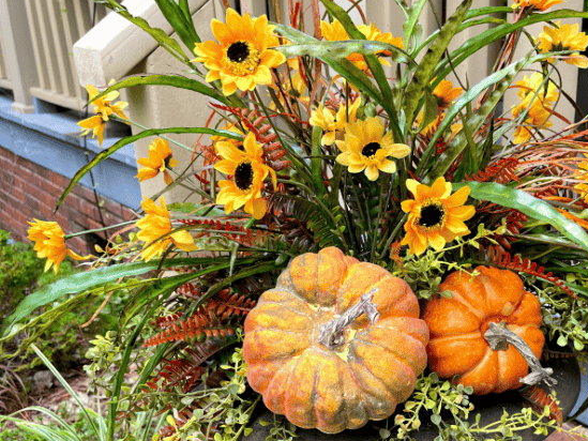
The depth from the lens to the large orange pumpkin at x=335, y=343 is 1073 millimetres.
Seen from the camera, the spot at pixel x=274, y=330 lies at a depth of 1087 millimetres.
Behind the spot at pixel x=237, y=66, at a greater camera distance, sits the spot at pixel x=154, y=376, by 190 millimetres.
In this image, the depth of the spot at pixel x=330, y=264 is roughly 1107 millimetres.
